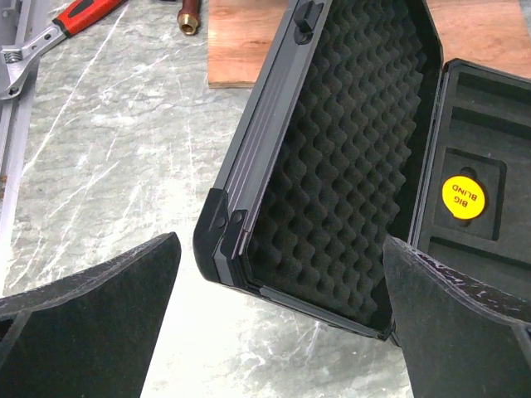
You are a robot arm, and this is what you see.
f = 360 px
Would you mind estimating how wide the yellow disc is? The width across the yellow disc works out to 0.048 m.
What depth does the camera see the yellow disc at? The yellow disc is at a depth of 0.386 m.
